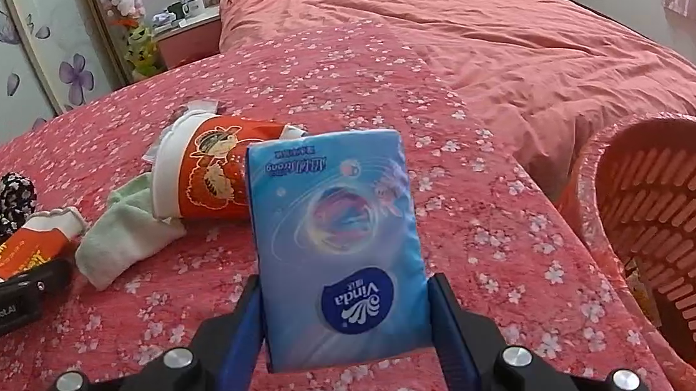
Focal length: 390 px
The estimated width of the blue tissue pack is 48 millimeters.
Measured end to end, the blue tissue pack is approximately 70 millimeters.
